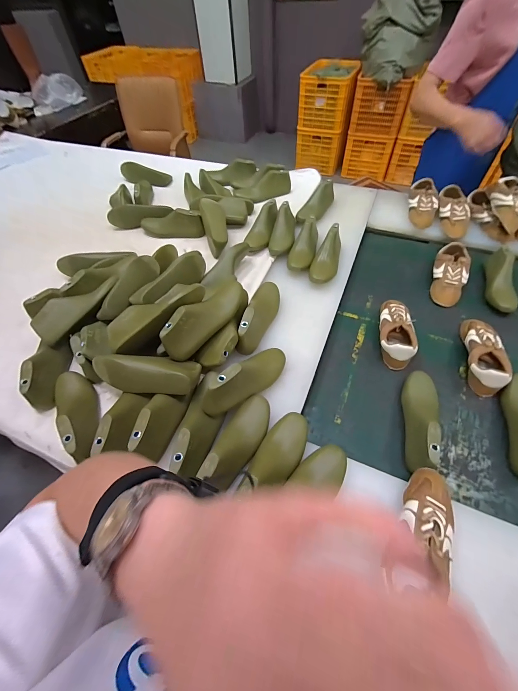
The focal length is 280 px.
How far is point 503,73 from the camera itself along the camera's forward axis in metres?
0.949

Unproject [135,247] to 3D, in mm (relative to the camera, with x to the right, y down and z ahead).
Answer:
(-462, -368, 1054)

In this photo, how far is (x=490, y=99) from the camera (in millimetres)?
997

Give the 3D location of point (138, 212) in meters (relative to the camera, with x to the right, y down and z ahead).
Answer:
(-0.460, -0.506, 1.072)

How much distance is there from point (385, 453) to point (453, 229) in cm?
80.2

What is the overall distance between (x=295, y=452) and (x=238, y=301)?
1.192 feet

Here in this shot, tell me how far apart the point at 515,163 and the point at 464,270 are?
2.147 ft

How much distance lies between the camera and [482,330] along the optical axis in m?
0.715

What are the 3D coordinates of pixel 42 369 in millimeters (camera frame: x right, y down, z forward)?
(-488, 54, 632)

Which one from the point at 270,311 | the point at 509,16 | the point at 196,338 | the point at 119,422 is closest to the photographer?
the point at 119,422

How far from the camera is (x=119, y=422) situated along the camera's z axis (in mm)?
550

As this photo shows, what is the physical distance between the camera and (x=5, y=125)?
183.2 cm

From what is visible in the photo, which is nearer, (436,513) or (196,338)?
(436,513)

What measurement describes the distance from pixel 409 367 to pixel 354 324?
0.184 meters

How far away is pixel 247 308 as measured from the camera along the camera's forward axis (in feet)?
2.244

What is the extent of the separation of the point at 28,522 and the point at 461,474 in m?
0.704

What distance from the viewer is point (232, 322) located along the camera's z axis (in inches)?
26.51

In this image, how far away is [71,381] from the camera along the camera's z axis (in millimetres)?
654

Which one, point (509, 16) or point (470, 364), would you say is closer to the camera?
point (470, 364)

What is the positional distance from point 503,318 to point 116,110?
2773mm

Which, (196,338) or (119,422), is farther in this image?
(196,338)

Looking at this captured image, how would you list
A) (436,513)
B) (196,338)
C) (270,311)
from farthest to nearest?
(270,311), (196,338), (436,513)

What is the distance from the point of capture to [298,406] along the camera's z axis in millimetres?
645
